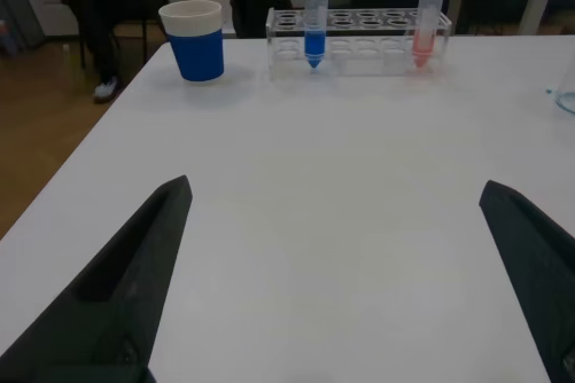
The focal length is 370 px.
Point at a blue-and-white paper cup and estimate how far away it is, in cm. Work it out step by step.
Location: (191, 17)
Edges: (171, 43), (221, 38)
Size in the image = sqrt((221 - 171)^2 + (43 - 38)^2) = 50 px
Real size: about 6.3 cm
Distance from the camera = focal length * real size / size in the image = 370 * 6.3 / 50 = 46.6 cm
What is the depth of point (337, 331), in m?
0.24
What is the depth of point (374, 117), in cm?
43.5
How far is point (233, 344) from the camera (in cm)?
23.5
